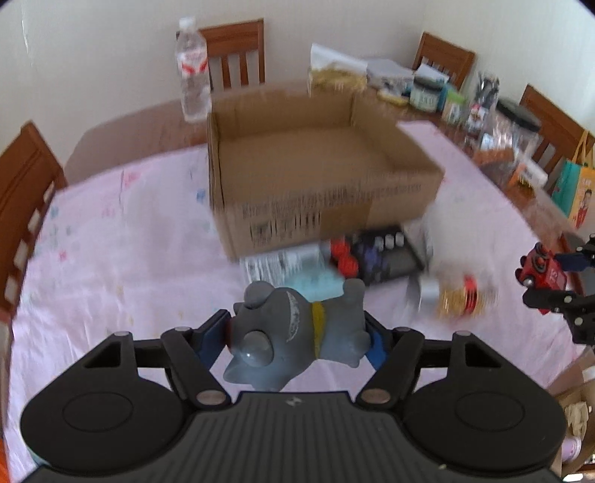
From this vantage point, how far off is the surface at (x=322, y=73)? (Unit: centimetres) Its depth is about 54.1 cm.
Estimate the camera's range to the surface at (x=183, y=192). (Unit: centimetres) Looks like 35.3 cm.
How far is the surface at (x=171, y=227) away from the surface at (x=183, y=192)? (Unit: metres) Around 0.063 m.
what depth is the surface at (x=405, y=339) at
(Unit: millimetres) Maybe 89 mm.
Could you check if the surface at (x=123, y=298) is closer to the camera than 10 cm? no
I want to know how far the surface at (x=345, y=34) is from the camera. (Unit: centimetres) It's 111.6 cm away.
